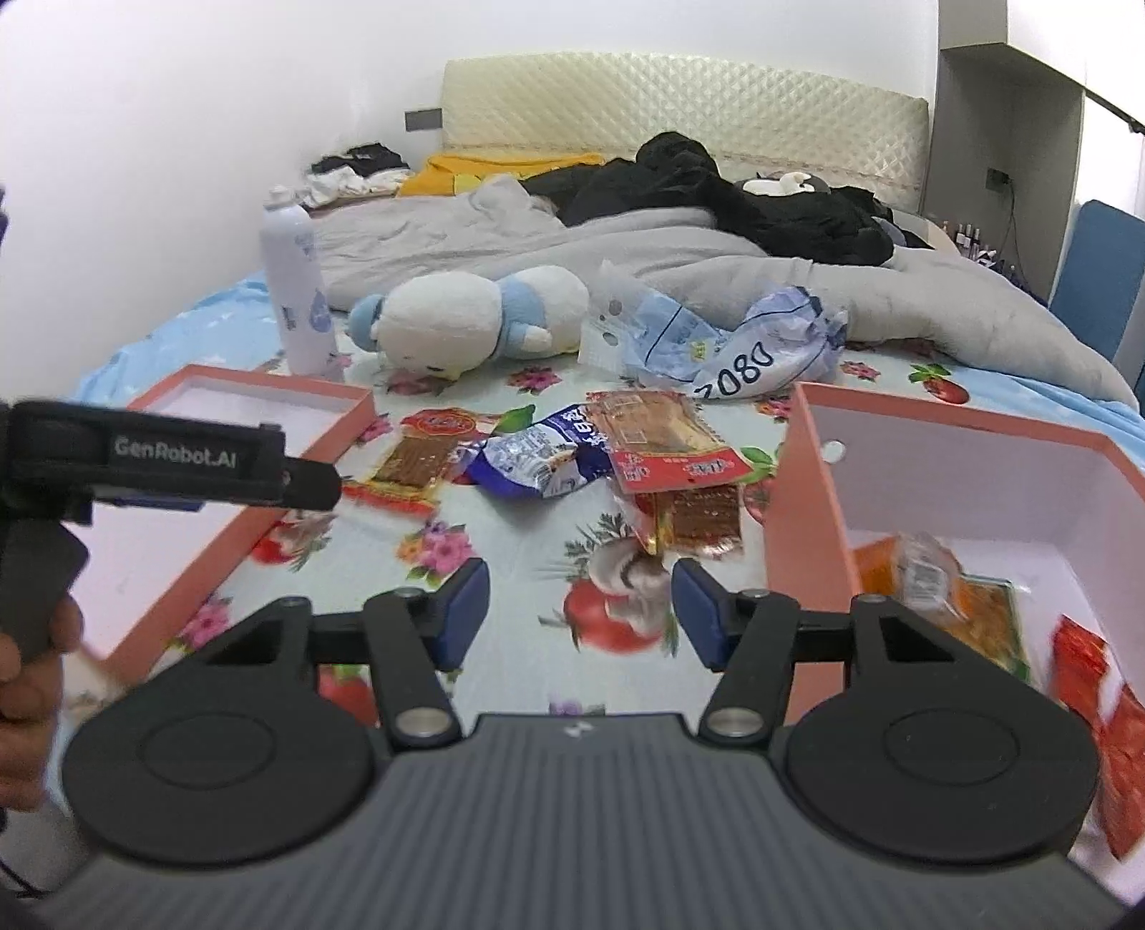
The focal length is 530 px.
Input: To start with the leftmost of the two items in the image, which should the arm pick up, the tall white bottle @ (295,288) or the blue pack @ (554,456)?
Output: The tall white bottle
Input: Which piece, right or left, would the tall white bottle @ (295,288) land in if the picture were sliced top to bottom at a point between the blue pack @ (554,456) and the tall white bottle @ (295,288)?
Output: Left
